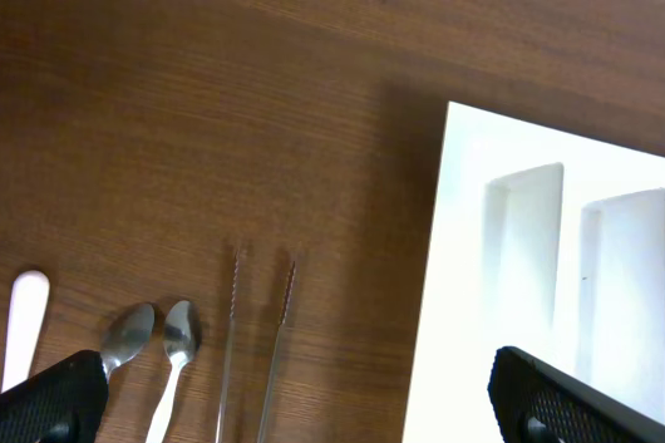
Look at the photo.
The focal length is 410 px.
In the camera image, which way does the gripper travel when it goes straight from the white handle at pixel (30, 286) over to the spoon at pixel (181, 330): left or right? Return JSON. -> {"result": "right"}
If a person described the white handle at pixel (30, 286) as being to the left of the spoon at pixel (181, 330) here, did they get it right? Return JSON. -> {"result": "yes"}
